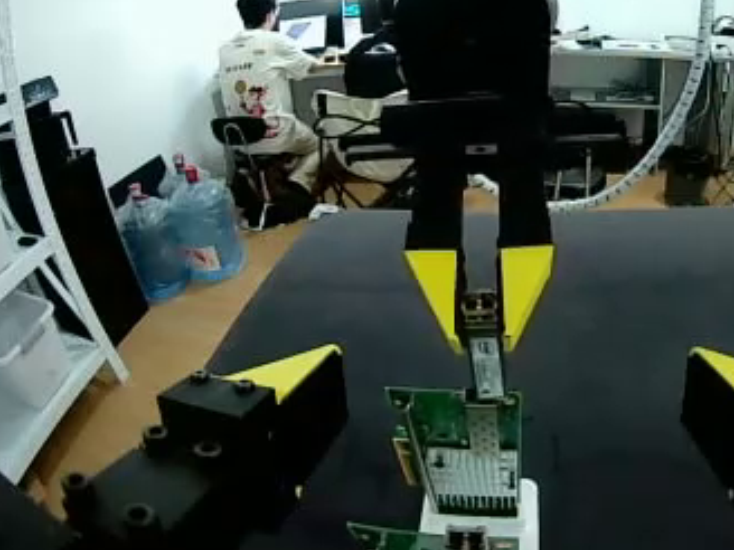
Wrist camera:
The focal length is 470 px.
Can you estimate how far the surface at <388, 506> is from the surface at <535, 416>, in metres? Somewhere around 0.14 m.
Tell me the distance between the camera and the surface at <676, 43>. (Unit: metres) It's 1.98 m away.
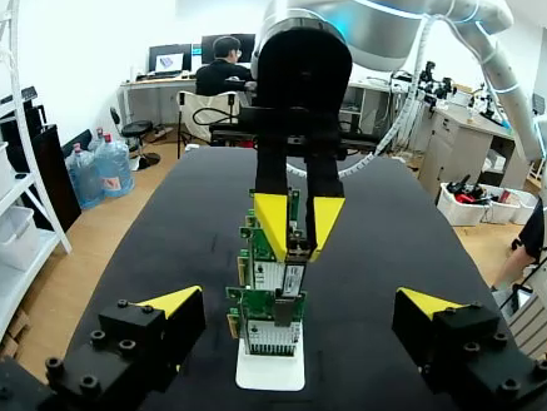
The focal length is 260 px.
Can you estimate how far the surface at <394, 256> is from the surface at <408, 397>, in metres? Somewhere around 0.26 m.
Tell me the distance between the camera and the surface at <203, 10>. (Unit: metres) It's 2.42 m away.
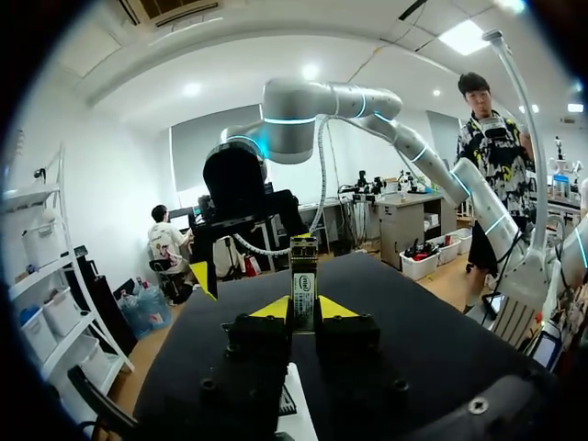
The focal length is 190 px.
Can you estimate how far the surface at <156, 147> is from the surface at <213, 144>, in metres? Somewhere around 1.20 m.
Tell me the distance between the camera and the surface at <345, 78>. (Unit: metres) It's 2.16 m away.
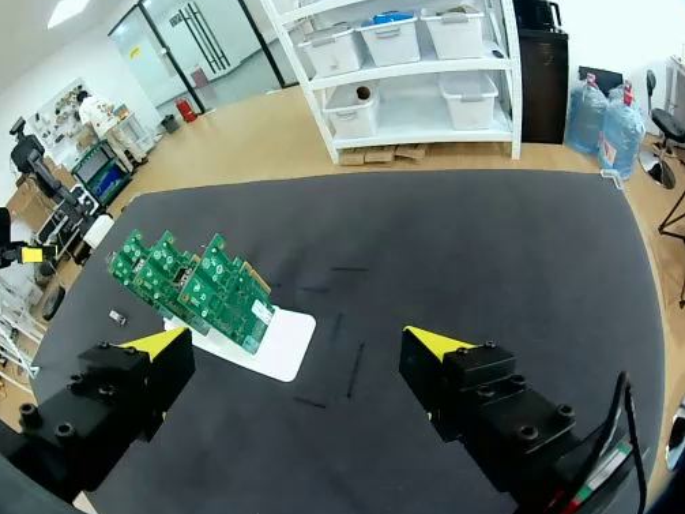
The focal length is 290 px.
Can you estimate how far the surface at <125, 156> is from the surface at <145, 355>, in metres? Somewhere around 4.49 m.
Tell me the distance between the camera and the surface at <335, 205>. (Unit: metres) It's 0.42 m away.
